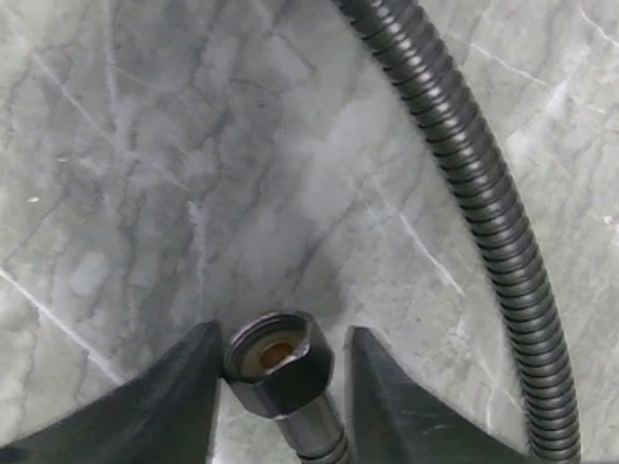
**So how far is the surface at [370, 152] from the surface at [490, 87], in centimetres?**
Around 3.3 cm

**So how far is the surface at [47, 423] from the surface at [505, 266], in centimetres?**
Around 11.5 cm

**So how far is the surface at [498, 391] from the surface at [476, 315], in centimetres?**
Around 2.9 cm

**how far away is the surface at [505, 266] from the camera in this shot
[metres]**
Around 0.163 m

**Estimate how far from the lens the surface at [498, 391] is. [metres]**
Around 0.188 m

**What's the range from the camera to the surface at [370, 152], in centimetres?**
Around 15.1 cm

